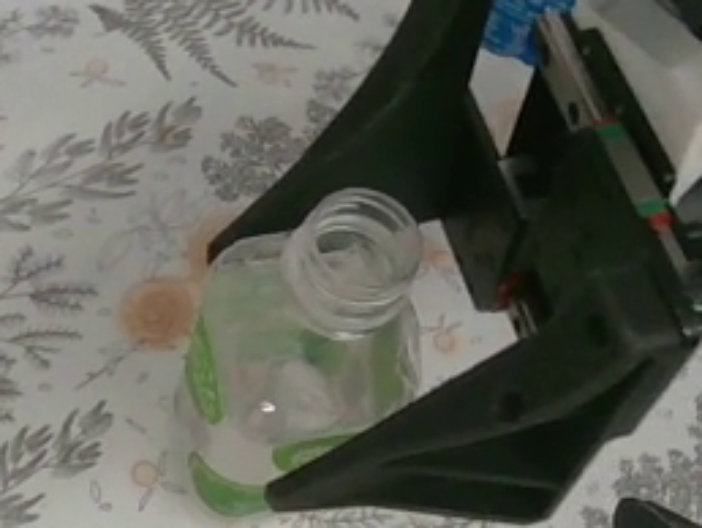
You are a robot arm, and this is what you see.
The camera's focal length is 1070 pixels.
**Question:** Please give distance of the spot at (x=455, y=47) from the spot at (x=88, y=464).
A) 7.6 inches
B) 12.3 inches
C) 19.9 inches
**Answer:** A)

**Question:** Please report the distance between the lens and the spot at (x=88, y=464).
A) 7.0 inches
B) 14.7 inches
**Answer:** B)

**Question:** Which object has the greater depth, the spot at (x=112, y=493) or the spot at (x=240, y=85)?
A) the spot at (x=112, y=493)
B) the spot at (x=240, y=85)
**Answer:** B)

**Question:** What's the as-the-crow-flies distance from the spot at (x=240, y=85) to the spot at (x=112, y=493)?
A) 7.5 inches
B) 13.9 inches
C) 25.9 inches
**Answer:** A)

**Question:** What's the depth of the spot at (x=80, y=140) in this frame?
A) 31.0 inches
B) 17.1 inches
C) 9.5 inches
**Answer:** B)

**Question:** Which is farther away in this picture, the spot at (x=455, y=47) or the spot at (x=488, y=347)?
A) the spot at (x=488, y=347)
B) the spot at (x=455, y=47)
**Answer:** A)

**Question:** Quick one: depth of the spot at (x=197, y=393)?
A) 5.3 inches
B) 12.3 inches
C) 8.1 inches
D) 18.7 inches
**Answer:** B)

